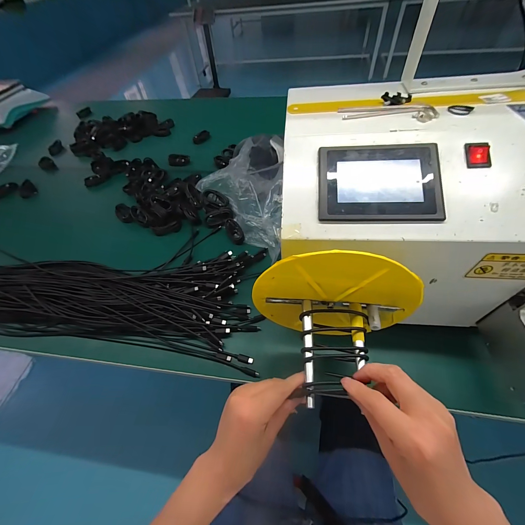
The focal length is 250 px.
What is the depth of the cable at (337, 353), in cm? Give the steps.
Edges: (311, 302), (308, 407)
True span ≈ 11.9 cm
Span in pixels = sqrt((311 - 308)^2 + (407 - 302)^2) = 105 px
Depth = focal length * true span / span in pixels = 250 * 11.9 / 105 = 28.3 cm
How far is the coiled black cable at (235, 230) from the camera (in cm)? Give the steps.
Edges: (227, 219), (241, 245)
True span ≈ 7.2 cm
Span in pixels = sqrt((241 - 227)^2 + (245 - 219)^2) = 30 px
Depth = focal length * true span / span in pixels = 250 * 7.2 / 30 = 60.0 cm
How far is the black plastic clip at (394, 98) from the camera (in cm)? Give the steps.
Edges: (380, 98), (411, 99)
True span ≈ 4.4 cm
Span in pixels = sqrt((411 - 380)^2 + (99 - 98)^2) = 31 px
Depth = focal length * true span / span in pixels = 250 * 4.4 / 31 = 35.5 cm
